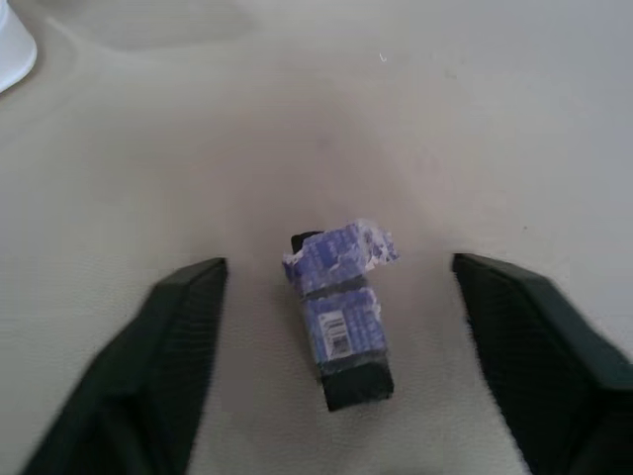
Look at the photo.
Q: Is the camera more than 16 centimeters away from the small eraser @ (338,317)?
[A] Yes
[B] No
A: B
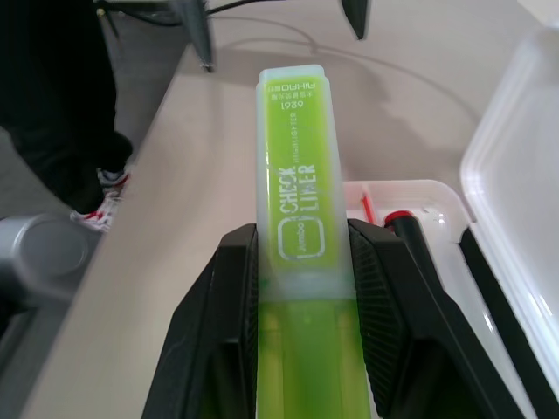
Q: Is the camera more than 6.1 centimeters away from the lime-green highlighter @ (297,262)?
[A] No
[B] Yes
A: B
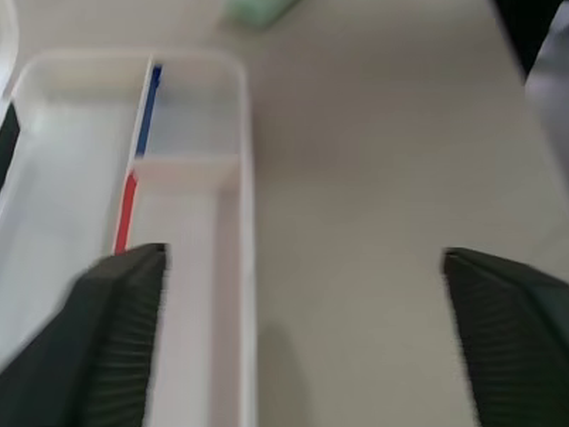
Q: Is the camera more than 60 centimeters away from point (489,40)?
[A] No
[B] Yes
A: A
